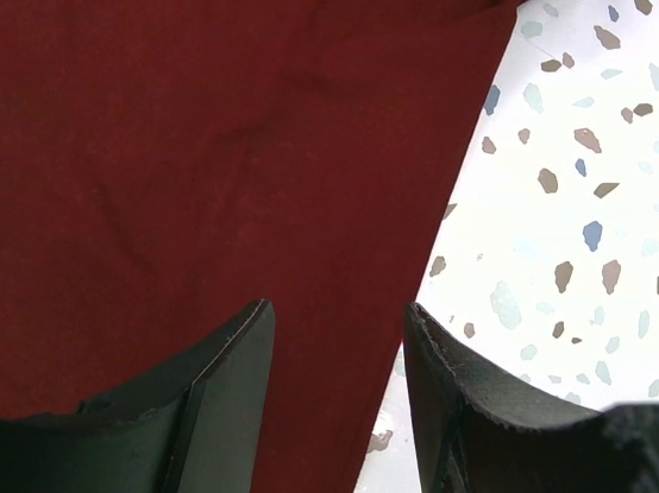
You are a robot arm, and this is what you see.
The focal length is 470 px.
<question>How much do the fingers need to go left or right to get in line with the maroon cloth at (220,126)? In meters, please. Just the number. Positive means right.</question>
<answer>-0.070</answer>
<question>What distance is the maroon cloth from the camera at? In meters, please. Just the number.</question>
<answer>0.257</answer>
